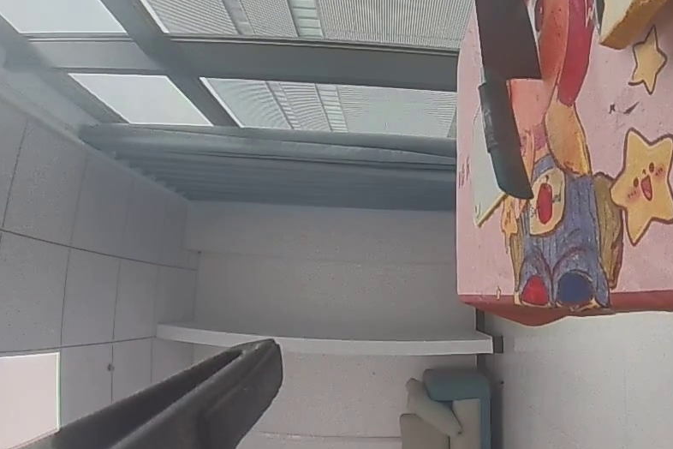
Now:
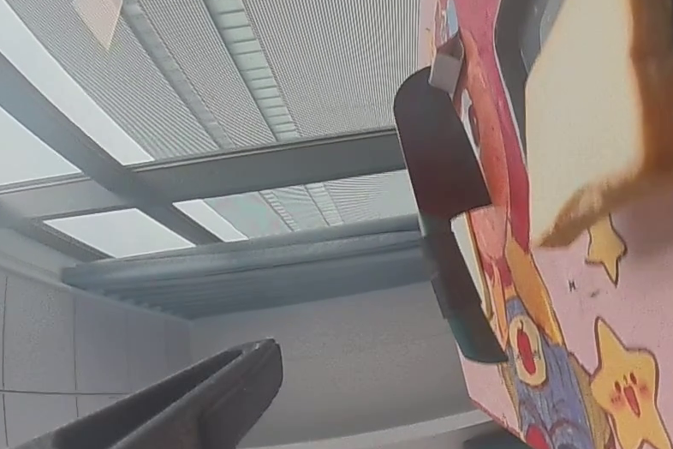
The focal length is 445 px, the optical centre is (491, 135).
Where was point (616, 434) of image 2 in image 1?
[626, 226]
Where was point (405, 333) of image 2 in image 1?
[389, 254]
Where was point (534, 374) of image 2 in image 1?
[549, 221]
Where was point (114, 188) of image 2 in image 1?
[150, 51]
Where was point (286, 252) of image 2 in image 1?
[297, 148]
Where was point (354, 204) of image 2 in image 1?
[361, 114]
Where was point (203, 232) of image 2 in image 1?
[222, 113]
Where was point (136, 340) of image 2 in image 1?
[133, 211]
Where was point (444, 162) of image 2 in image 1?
[509, 35]
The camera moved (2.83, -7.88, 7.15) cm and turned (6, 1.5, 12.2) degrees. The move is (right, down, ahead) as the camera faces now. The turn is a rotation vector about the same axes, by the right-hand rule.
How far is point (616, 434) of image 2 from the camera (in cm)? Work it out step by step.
Match in image 1: (626, 226)
Lens distortion: too large to triangulate
Depth ≈ 18.4 cm
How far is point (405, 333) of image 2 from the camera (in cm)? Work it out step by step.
Match in image 1: (389, 254)
Lens distortion: too large to triangulate
Depth ≈ 370.8 cm
